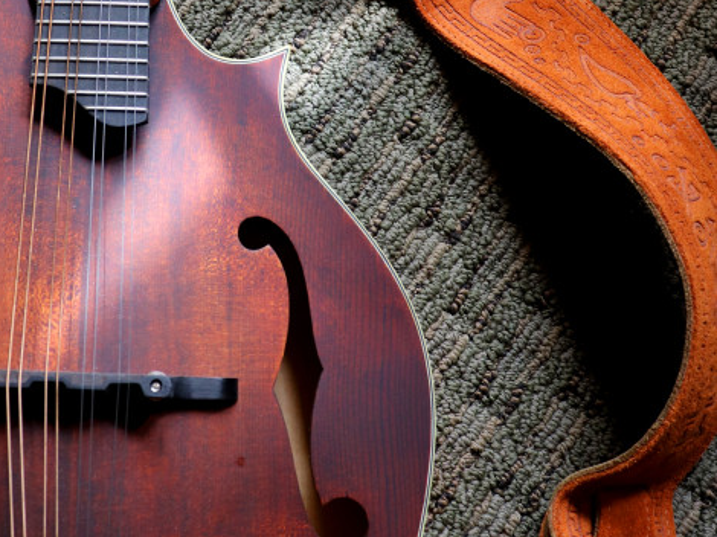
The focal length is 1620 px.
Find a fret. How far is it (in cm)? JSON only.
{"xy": [95, 43], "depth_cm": 59.6}
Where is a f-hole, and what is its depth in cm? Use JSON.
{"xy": [301, 392], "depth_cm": 58.6}
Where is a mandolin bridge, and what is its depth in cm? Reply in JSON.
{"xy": [72, 389], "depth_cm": 56.2}
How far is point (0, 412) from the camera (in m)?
0.562
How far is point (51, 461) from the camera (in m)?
0.559
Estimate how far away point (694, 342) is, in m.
0.636
